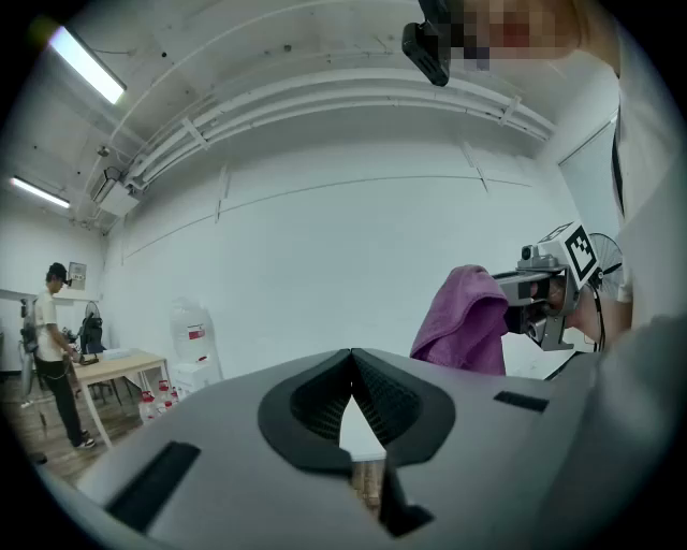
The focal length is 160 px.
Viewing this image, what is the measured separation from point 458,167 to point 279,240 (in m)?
1.802

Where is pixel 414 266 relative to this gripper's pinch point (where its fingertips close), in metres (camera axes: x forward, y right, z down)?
(0.984, 0.475, -0.097)

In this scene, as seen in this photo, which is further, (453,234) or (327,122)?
(327,122)

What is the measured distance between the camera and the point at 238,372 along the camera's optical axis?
1.023 meters

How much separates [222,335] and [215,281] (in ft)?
1.481

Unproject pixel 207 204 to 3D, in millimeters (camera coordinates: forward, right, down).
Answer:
(1285, -1416, -701)

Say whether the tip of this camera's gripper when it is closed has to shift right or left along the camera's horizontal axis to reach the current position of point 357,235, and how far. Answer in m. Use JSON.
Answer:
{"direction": "right", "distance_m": 0.075}

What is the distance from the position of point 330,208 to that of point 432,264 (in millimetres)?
867

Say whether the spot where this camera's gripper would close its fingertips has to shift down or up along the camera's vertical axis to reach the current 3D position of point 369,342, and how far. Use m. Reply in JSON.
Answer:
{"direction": "down", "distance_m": 0.401}

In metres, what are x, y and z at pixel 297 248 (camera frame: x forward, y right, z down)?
(1.153, -0.356, -0.180)

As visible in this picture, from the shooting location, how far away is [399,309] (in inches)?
41.05

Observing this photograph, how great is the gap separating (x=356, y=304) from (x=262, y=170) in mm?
1512

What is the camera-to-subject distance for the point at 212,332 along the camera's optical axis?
42.64 inches

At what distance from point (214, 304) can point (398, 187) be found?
1.812m

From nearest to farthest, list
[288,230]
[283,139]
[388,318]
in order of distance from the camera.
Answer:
[388,318] → [288,230] → [283,139]

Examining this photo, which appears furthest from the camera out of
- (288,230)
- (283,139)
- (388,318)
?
(283,139)

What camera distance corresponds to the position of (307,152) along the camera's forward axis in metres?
1.317

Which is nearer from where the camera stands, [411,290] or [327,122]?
[411,290]

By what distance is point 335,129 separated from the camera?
4.472 ft

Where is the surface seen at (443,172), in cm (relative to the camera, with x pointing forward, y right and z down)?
(122.7, 90.0, -93.3)

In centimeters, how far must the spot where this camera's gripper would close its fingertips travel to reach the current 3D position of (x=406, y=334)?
104.1

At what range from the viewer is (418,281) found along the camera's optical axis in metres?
1.074

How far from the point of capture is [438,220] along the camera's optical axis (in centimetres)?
114.7

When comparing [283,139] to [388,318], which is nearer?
[388,318]

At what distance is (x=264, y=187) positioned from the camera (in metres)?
1.267

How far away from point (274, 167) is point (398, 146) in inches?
47.56

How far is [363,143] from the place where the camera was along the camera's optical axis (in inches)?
51.51
